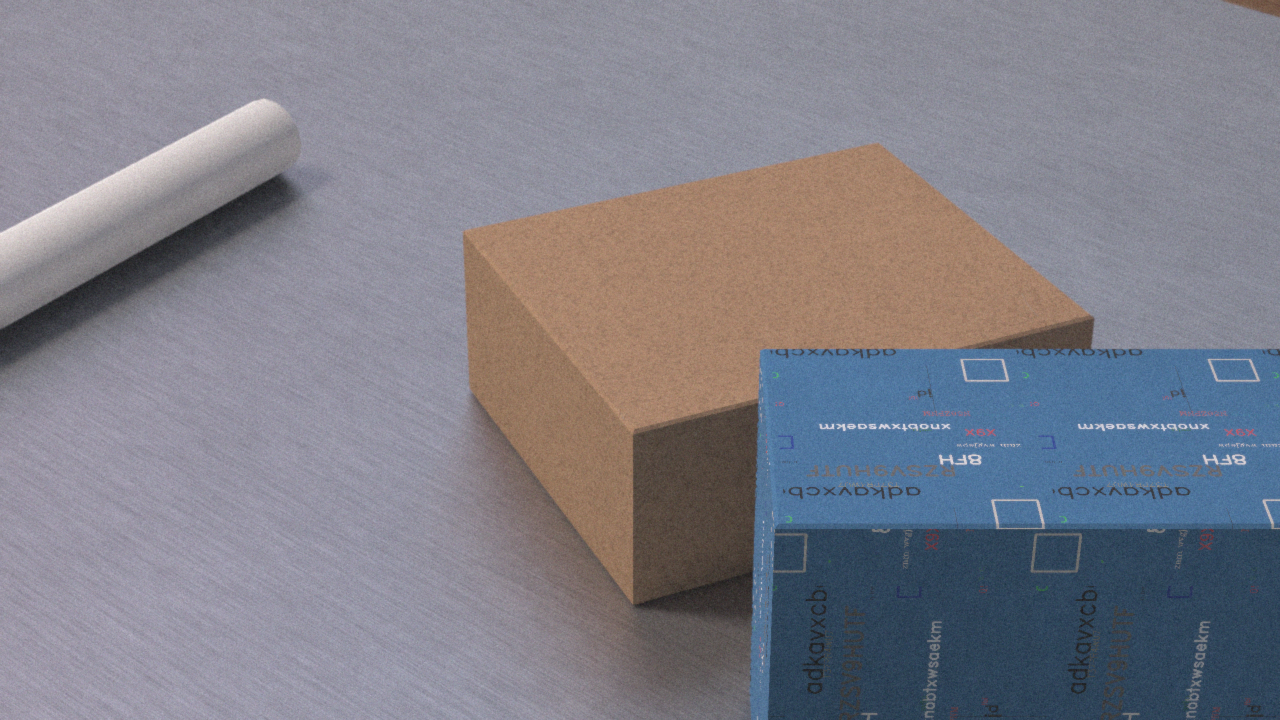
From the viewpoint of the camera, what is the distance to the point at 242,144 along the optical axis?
0.778 meters

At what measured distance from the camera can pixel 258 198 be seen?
2.599 feet

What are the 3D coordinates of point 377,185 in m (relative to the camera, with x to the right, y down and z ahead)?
(-0.087, -0.058, 0.800)

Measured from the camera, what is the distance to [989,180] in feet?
2.635

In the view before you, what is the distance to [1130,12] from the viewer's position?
924 mm

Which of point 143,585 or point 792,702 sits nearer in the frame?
point 792,702

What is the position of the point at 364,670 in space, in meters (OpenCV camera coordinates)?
(-0.067, 0.075, 0.581)

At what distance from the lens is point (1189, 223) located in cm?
77.7

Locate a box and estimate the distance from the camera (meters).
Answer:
(684, 320), 0.620 meters

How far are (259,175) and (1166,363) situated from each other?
0.363m

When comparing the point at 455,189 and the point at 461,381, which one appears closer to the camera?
the point at 461,381

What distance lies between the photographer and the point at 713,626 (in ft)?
1.956

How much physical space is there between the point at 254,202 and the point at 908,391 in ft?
1.119

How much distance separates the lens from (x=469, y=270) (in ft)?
2.183

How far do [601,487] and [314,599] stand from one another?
0.254 ft

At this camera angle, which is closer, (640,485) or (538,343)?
(640,485)

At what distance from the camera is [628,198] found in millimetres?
679

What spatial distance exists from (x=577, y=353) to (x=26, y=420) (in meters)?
0.173
